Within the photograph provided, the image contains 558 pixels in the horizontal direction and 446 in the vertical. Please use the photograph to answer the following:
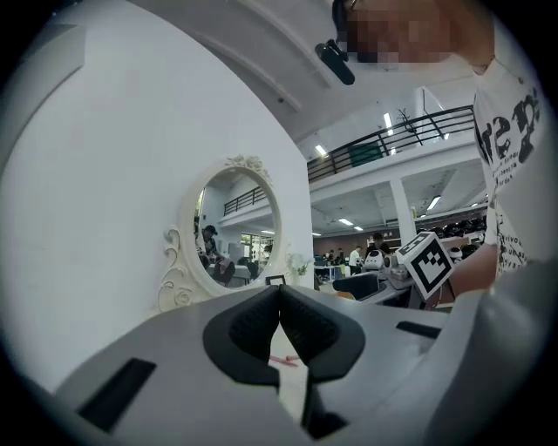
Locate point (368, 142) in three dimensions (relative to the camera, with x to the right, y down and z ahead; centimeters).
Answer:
(233.6, -208.0, 273.7)

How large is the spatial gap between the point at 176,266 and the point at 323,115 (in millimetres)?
5259

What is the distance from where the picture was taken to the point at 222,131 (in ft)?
2.012

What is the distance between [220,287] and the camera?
460mm

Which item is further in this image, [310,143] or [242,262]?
[310,143]

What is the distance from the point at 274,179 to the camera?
0.841 m

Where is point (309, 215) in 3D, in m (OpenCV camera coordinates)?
(0.279, -0.056, 1.158)

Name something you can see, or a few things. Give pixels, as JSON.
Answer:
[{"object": "oval mirror", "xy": [234, 229]}]

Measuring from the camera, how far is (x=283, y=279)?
691mm

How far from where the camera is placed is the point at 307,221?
3.600 feet

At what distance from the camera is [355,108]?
3140mm

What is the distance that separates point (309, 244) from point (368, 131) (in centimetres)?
527.8

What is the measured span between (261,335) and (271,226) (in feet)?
2.429

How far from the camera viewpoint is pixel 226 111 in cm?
64.0

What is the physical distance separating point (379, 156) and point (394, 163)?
52.7 centimetres

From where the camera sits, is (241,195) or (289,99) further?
(289,99)

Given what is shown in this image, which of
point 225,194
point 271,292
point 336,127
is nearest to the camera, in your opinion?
point 271,292

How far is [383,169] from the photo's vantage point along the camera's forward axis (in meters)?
2.225
